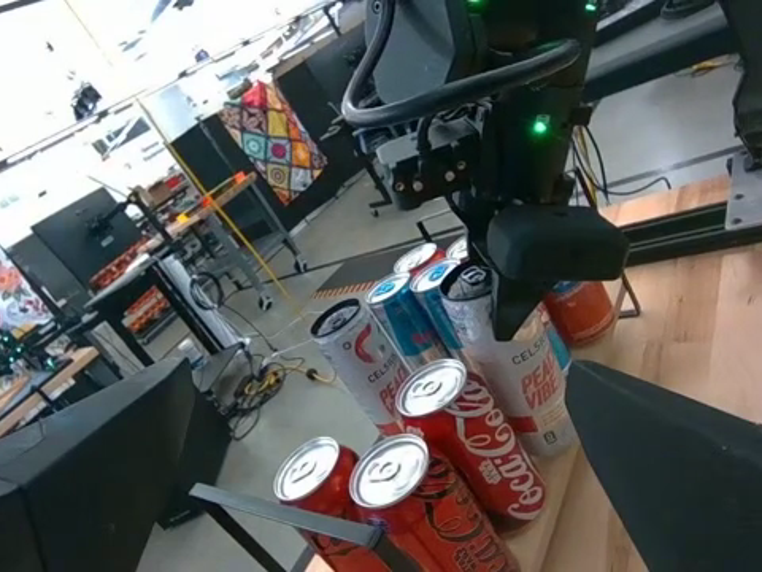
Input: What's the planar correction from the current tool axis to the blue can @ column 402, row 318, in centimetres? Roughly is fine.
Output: In the end effector's frame, pointing the fingers straight at the blue can @ column 402, row 318 calls for a shift of 5 centimetres right and 14 centimetres down.
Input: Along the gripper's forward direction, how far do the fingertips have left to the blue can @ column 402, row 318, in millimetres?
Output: 368 millimetres in the pointing direction.
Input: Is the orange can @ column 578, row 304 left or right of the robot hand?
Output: That's right.
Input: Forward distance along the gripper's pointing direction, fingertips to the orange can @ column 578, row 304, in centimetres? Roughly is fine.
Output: Roughly 34 centimetres ahead of the tips.
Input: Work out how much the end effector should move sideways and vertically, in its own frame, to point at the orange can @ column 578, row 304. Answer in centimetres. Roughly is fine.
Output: The gripper should go 21 centimetres right and 12 centimetres down.
